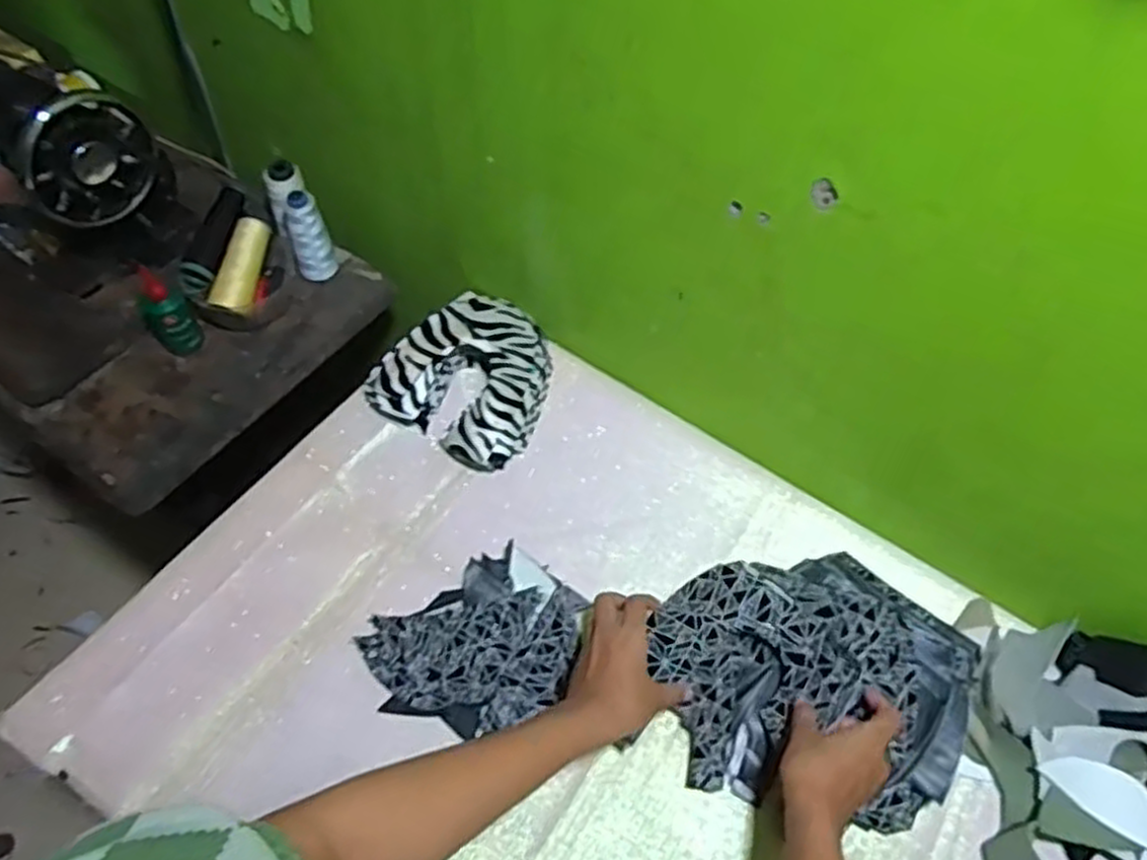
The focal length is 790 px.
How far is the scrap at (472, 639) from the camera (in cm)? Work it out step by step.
Endpoints: (378, 710), (579, 593)
True span: about 20.6 cm
Apparent span = sqrt((579 - 378)^2 + (710 - 593)^2) = 233 px
Depth = focal length * true span / apparent span = 790 * 20.6 / 233 = 69.8 cm
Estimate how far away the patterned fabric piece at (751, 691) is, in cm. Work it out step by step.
Endpoints: (647, 663), (979, 663)
True span: about 28.0 cm
Apparent span = 979 - 647 = 332 px
Depth = focal length * true span / apparent span = 790 * 28.0 / 332 = 66.6 cm
